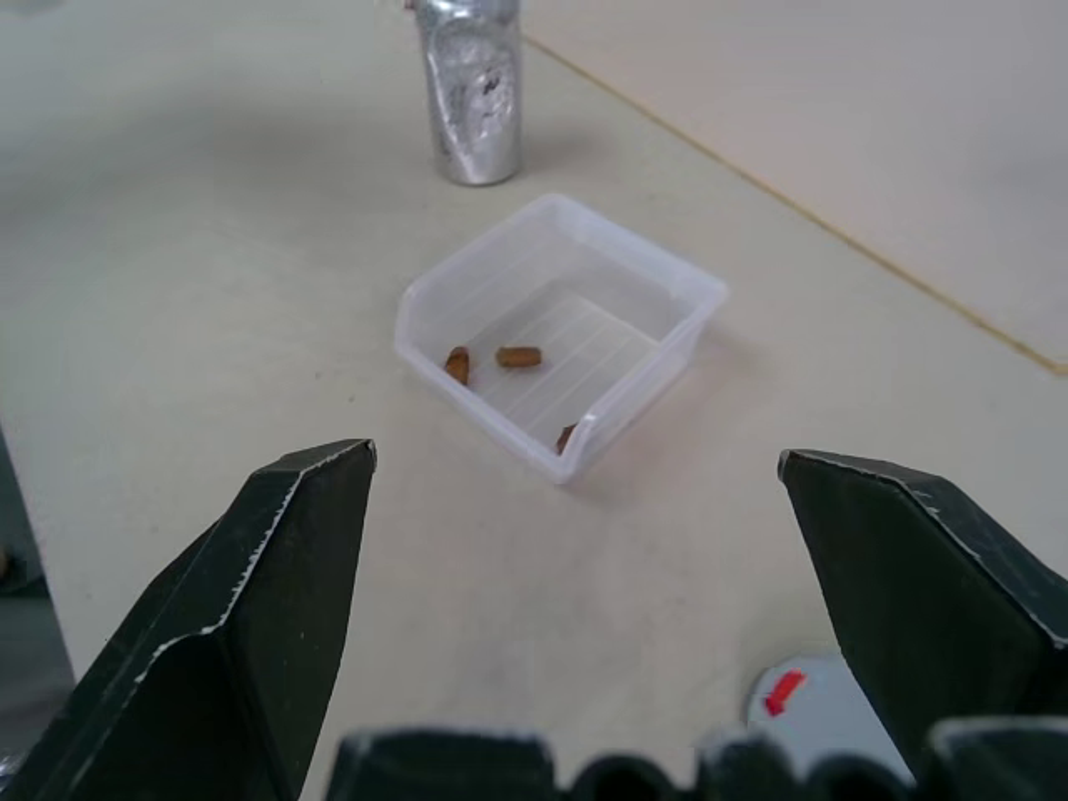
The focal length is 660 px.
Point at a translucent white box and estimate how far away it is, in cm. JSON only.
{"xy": [561, 282], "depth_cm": 33.2}
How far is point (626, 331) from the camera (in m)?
0.312
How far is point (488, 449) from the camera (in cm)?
27.1
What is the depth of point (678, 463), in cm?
26.7
